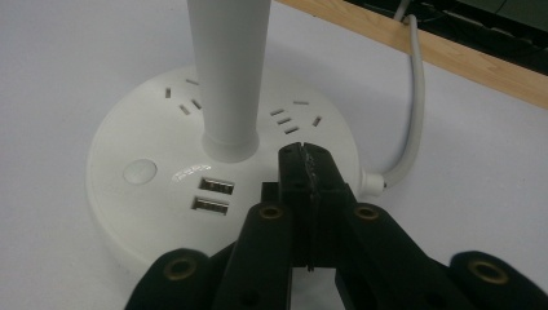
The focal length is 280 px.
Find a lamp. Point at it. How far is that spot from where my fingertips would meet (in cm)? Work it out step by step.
Where the fingertips would meet: pixel (295, 171), depth ~ 11.2 cm
Lamp: pixel (147, 175), depth ~ 10.8 cm
Forward = object depth - fingertip depth = 10.8 - 11.2 = -0.4 cm
Right of the fingertips ~ -5.7 cm
Down from the fingertips ~ 0.1 cm
Distance = sqrt(forward**2 + right**2 + down**2) = sqrt((-0.4)**2 + (-5.7)**2 + 0.1**2) = 5.7 cm
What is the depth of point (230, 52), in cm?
7.7
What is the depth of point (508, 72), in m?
0.274
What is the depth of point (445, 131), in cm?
18.5
